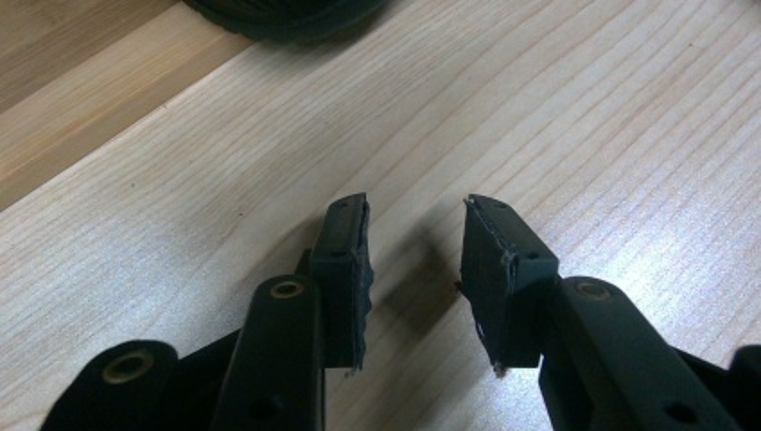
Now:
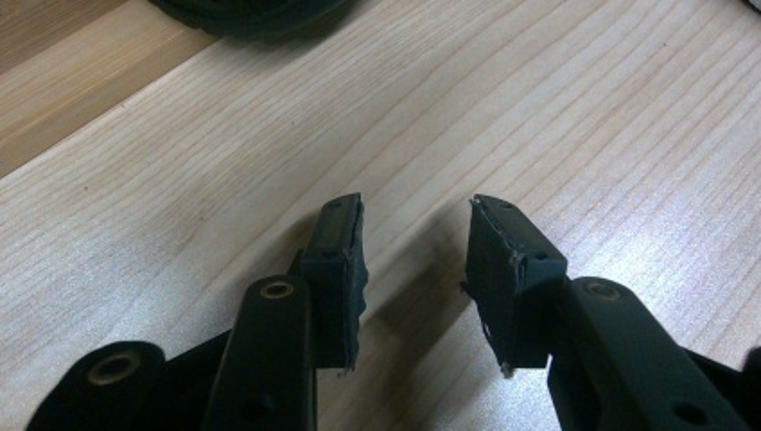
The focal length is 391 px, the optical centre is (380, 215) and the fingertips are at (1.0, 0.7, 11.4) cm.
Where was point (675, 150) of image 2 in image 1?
[700, 149]
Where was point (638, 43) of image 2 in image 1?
[664, 43]
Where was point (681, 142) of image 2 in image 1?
[706, 142]
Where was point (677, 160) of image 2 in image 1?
[702, 159]
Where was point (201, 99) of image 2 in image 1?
[239, 100]
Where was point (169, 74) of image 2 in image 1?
[209, 76]
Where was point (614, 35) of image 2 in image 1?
[640, 35]
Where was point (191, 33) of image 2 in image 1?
[230, 37]
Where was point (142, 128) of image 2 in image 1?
[184, 128]
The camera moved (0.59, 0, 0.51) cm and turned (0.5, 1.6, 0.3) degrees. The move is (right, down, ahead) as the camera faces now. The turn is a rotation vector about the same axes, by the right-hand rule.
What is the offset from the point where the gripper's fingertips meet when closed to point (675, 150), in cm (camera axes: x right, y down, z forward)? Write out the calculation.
Same point in image 1: (700, 149)
Lens distortion: small
Corrected for the turn = (700, 149) rotated by (-0.5, -1.6, -0.3) degrees = (681, 152)
Parallax in x = 681 − 675 = 6 px, too small to triangulate
Depth by eye ≈ 12.1 cm
Right of the camera = (x − centre x) × depth / focal length = (675 − 380) × 12.1 / 391 = 9.1 cm
Down from the camera = (y − centre y) × depth / focal length = (150 − 215) × 12.1 / 391 = -2.0 cm
Offset = (right, down, depth) − fingertips = (9.1, -2.0, 12.1) − (1.0, 0.7, 11.4) = (8.1, -2.7, 0.7) cm
Would closing now pinch that exact spot? no
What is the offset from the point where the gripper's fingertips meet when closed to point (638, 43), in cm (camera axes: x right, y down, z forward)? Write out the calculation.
Same point in image 1: (664, 43)
Lens distortion: small
Corrected for the turn = (664, 43) rotated by (-0.5, -1.6, -0.3) degrees = (646, 49)
Parallax in x = 646 − 638 = 8 px, too small to triangulate
Depth by eye ≈ 13.0 cm
Right of the camera = (x − centre x) × depth / focal length = (638 − 380) × 13.0 / 391 = 8.6 cm
Down from the camera = (y − centre y) × depth / focal length = (43 − 215) × 13.0 / 391 = -5.7 cm
Offset = (right, down, depth) − fingertips = (8.6, -5.7, 13.0) − (1.0, 0.7, 11.4) = (7.6, -6.4, 1.6) cm
Would closing now pinch that exact spot? no
